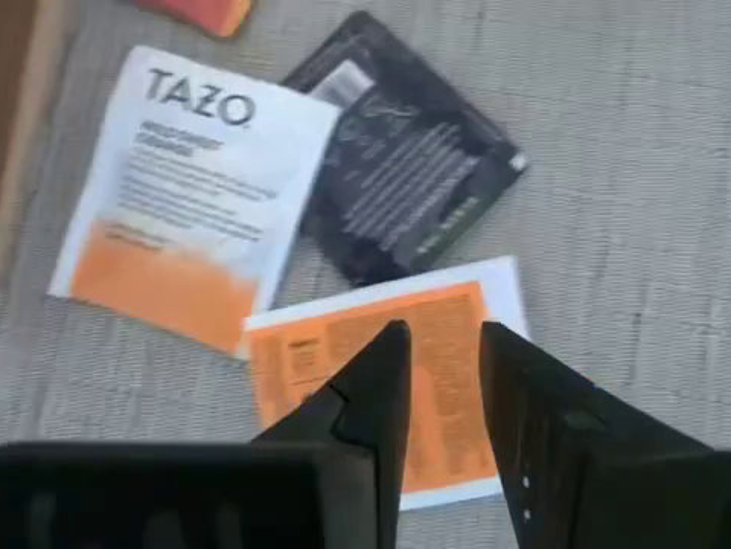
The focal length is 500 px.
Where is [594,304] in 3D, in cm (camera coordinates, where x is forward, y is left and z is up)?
(14.5, -6.9, -0.9)

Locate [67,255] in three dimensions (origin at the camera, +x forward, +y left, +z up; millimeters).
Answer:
(160, 93, 6)

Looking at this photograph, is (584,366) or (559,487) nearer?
(559,487)

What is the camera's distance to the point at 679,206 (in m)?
0.15

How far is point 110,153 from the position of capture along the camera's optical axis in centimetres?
16.3

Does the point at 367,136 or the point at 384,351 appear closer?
the point at 384,351

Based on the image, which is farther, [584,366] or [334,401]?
[584,366]

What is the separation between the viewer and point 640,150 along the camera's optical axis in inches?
5.88

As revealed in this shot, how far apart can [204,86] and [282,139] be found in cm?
3.2

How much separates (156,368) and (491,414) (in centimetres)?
10.5

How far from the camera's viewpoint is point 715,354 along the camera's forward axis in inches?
5.53

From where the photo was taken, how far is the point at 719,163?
14.7 centimetres

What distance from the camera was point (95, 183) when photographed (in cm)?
16.2

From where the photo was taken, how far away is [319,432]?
0.207 feet

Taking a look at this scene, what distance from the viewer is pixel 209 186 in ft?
0.52

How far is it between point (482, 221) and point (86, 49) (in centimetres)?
14.2

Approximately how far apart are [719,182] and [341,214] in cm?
11.8

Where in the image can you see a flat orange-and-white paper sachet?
(443, 380)
